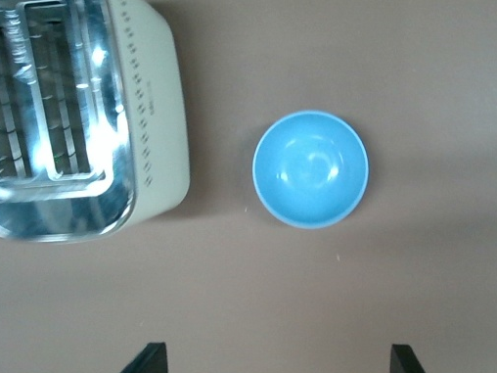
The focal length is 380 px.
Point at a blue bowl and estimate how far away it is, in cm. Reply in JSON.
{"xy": [311, 164], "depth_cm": 47.4}
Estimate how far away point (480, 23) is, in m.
0.455
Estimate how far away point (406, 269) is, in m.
0.516
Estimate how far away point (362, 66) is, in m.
0.469
